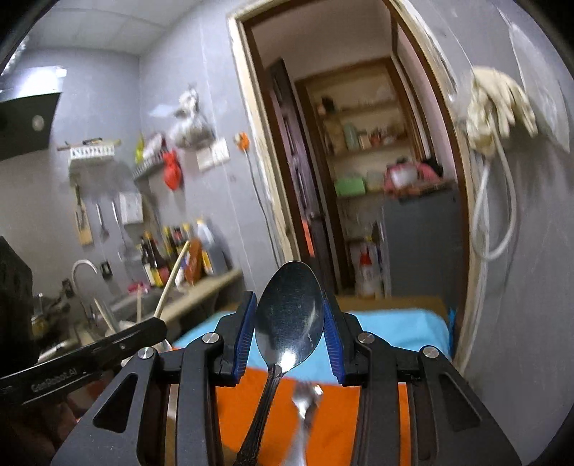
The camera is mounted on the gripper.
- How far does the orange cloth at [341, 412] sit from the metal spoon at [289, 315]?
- 0.22 meters
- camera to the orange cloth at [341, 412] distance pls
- 0.21 meters
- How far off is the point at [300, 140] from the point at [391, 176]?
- 0.64 meters
